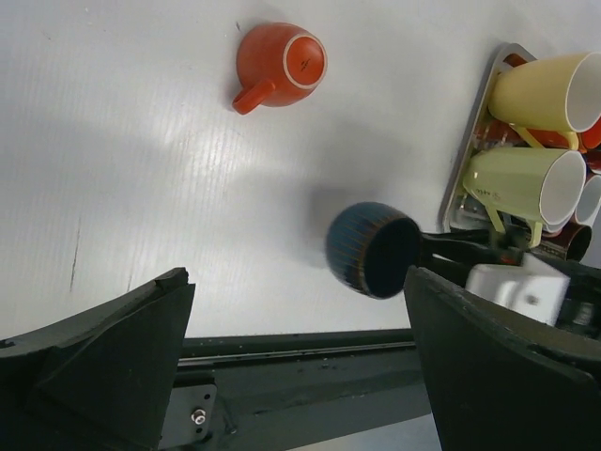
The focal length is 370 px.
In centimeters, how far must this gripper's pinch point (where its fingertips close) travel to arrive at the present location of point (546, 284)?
15.9

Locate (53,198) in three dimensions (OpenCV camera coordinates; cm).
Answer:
(-17.5, -2.3, 25.4)

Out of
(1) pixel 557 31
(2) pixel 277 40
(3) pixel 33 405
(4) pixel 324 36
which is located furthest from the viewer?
(1) pixel 557 31

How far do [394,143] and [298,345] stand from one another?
0.251 metres

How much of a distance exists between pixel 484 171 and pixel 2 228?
0.474 meters

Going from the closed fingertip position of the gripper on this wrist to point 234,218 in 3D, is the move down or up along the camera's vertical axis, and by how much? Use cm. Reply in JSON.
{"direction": "up", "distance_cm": 2.9}

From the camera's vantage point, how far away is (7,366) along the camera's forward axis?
5.7 cm

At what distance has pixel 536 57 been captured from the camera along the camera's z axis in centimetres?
48.9

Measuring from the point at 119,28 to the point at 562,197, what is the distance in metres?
0.468

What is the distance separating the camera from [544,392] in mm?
63

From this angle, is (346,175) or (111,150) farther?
(346,175)

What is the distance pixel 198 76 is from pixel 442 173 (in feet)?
1.029

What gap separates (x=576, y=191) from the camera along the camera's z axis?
41.8 centimetres

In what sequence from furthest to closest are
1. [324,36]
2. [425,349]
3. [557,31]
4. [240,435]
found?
[557,31]
[240,435]
[324,36]
[425,349]

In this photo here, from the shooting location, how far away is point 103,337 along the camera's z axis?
83 millimetres

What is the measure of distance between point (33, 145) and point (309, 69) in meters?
0.195

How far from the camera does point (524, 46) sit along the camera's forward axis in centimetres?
46.9

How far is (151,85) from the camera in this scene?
0.874 ft

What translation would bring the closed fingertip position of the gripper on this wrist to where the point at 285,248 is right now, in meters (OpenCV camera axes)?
(-0.016, 0.000, 0.219)

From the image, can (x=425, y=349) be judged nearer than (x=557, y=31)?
Yes

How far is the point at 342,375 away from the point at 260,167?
11.64 inches

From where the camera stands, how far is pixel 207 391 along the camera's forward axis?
367 millimetres

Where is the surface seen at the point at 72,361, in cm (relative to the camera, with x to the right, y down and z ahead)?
(-4.6, 2.6, 7.2)

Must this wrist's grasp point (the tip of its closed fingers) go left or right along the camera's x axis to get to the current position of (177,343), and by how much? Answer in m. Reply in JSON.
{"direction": "left", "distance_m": 0.043}

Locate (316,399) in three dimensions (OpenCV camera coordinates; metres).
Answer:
(0.017, 0.212, 0.461)

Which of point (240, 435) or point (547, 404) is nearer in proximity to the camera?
point (547, 404)

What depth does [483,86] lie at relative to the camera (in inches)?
17.73
